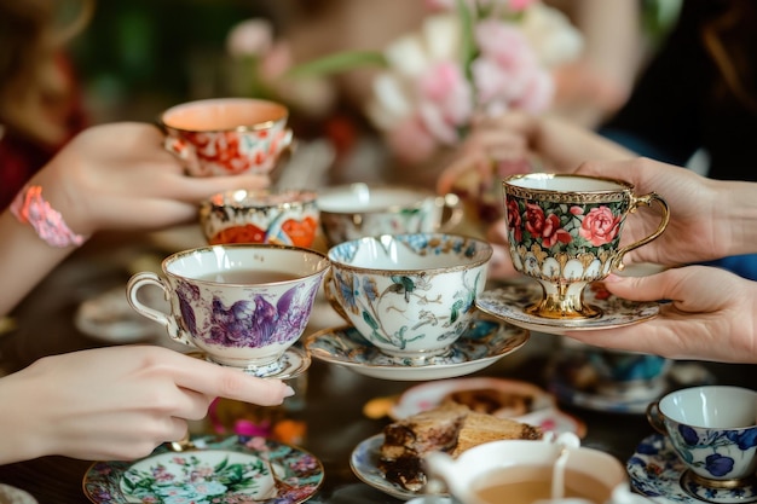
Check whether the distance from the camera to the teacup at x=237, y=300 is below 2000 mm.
Yes.

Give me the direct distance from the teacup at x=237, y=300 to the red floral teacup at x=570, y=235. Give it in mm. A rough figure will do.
I get 210 mm.

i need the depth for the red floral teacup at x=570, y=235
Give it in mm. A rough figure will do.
Maybe 906 mm.

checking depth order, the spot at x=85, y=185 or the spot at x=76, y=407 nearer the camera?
The nearer one is the spot at x=76, y=407.

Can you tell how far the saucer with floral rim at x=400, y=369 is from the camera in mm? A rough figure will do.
The depth is 915 mm.

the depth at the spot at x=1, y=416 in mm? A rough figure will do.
852 mm or so.

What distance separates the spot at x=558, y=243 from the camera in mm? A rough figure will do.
The camera is 910 mm from the spot at x=558, y=243.

